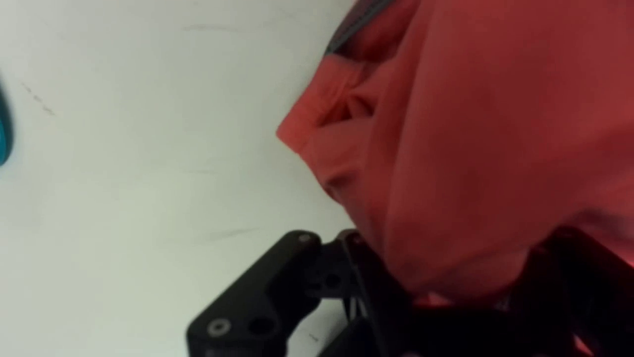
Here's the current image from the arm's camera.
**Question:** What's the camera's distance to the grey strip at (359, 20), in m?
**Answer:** 0.138 meters

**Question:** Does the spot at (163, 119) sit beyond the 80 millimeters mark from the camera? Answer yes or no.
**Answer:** yes

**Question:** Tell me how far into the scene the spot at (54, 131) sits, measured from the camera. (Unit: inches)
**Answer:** 8.5 inches

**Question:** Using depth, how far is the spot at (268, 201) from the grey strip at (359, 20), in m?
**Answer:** 0.099 meters

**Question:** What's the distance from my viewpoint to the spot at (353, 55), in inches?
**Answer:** 5.7 inches

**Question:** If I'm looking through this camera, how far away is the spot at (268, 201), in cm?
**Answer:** 19.1 centimeters

